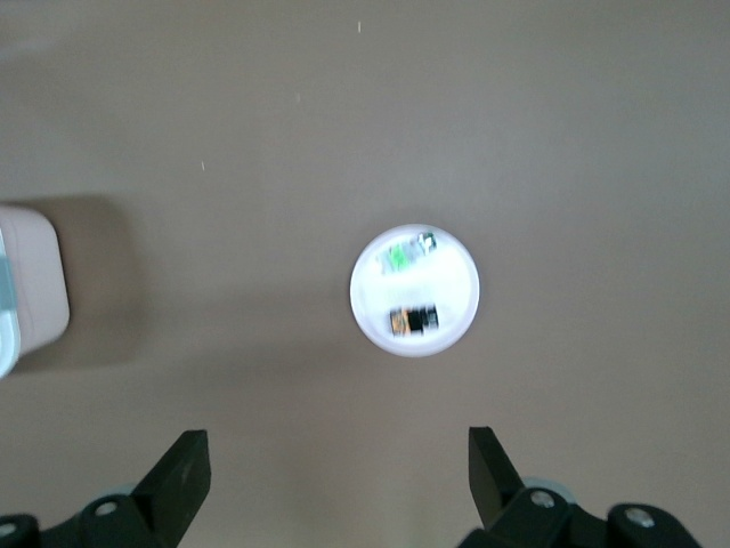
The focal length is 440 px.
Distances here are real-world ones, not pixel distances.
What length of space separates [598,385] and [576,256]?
0.652 ft

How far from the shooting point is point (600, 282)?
644 mm

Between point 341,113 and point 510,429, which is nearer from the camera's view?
point 341,113

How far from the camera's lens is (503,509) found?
11.4cm

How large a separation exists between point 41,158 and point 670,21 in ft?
2.994

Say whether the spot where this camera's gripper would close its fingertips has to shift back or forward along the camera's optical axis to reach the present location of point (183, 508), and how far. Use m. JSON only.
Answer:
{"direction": "back", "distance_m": 0.032}

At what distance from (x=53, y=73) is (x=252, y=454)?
2.067 feet

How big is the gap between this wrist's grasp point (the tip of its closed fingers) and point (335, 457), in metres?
0.560

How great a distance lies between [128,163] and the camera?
637mm

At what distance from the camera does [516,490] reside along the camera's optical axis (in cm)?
11.3

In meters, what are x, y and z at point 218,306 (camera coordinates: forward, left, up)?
(0.656, 0.222, -0.046)

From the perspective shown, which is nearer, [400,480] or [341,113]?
[341,113]

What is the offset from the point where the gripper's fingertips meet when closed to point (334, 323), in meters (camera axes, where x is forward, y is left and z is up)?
(0.493, 0.038, -0.011)

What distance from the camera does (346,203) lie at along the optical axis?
25.13 inches

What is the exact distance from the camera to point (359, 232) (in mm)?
642

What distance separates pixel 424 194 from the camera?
2.084 feet

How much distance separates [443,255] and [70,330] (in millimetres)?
572

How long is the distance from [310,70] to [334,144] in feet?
0.355

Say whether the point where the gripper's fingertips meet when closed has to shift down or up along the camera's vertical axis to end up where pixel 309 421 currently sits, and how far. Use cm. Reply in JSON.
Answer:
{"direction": "down", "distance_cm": 16.3}

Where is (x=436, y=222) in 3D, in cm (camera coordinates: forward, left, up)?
(63.9, -9.9, 7.8)

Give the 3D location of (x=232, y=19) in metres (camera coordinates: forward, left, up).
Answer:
(0.614, 0.190, 0.359)

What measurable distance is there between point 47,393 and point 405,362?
1.815 ft

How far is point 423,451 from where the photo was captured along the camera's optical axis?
674mm

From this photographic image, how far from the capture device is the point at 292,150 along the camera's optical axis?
632 millimetres
